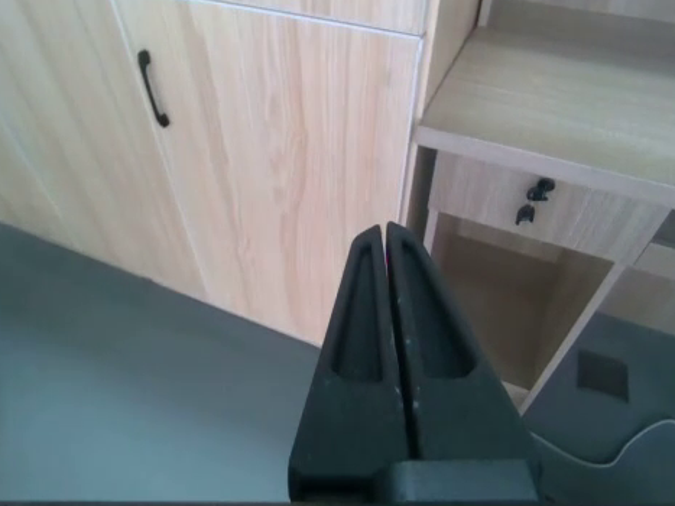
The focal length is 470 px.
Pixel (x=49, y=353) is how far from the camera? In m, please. 1.158 meters
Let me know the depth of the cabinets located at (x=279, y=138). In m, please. 0.669 meters
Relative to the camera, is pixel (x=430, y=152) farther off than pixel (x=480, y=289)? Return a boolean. False
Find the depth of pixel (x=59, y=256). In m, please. 1.352 meters
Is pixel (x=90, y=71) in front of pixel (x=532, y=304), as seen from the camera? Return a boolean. True
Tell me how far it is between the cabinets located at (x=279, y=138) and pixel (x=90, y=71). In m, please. 0.326 meters
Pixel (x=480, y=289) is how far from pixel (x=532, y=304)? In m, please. 0.118 meters
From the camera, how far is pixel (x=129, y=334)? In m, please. 1.189 meters
